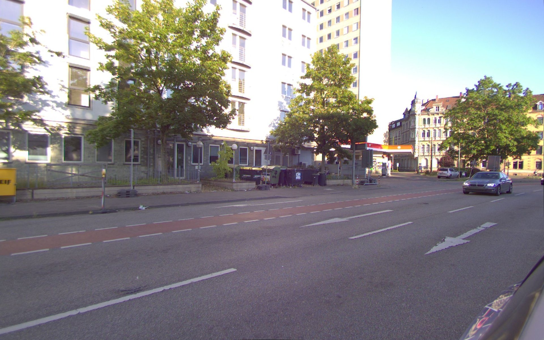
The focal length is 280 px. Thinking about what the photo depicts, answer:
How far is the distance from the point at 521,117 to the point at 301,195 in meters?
45.1

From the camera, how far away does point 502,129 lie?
153 feet

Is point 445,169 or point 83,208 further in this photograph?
point 445,169

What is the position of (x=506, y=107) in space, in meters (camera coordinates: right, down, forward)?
(37.54, -8.97, 44.41)

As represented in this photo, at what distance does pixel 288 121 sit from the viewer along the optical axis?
21.3 metres

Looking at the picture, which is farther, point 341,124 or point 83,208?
point 341,124

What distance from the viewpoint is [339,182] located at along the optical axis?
23.5 meters

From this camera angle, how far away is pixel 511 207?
1105cm

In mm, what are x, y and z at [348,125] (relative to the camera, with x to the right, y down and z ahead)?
(5869, -2912, 20478)

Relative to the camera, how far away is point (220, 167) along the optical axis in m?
18.6

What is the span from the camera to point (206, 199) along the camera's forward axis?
13.0 meters

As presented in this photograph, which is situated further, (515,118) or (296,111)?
(515,118)

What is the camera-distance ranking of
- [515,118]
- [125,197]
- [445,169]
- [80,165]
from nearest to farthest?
[125,197], [80,165], [445,169], [515,118]

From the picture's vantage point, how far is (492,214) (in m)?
9.27

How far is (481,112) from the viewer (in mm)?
44315

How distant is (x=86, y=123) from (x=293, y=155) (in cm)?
1846

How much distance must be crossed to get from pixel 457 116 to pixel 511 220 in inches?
2012

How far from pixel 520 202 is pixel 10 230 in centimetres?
1856

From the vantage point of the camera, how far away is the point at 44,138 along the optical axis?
15.6 meters

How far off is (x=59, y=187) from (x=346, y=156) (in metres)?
22.1

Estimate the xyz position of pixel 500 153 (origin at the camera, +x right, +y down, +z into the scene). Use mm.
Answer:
(38188, -2005, 46310)

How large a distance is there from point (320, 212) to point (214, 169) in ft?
36.7

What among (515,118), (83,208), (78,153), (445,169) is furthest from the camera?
(515,118)
